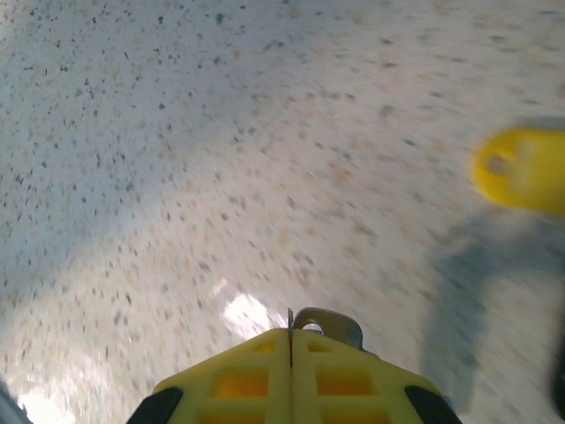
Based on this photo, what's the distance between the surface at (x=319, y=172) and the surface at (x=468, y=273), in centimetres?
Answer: Roughly 5.3 cm in a straight line.
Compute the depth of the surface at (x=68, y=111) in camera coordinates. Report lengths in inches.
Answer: Close to 6.4 in.
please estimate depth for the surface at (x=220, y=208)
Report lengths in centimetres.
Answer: The surface at (x=220, y=208) sits about 13.0 cm away.
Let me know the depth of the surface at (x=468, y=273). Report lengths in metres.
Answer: About 0.100 m.
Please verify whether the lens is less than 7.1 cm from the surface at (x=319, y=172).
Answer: no
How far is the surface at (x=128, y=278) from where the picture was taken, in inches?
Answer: 5.7 in.
